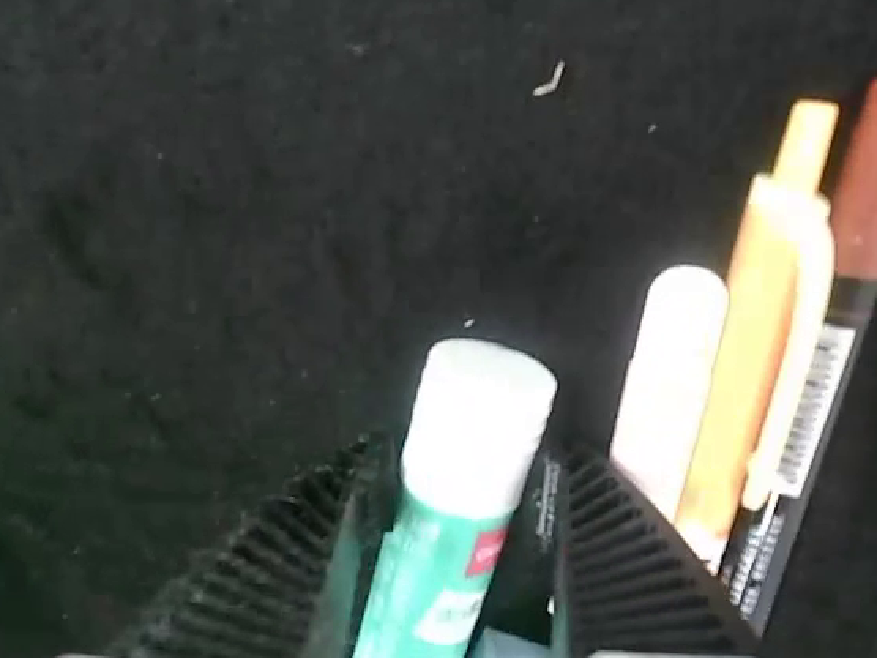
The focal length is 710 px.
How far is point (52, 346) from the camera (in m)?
0.125
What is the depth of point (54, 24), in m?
0.105
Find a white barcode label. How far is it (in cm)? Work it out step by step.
Pixel: (835, 340)
Edges: (787, 494), (840, 327)
Size in the image = √((840 − 787)² + (494 − 327)²) = 175 px
Real size ≈ 3.0 cm
Depth = focal length × real size ÷ size in the image = 710 × 3.0 ÷ 175 = 12.2 cm
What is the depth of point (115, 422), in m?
0.130
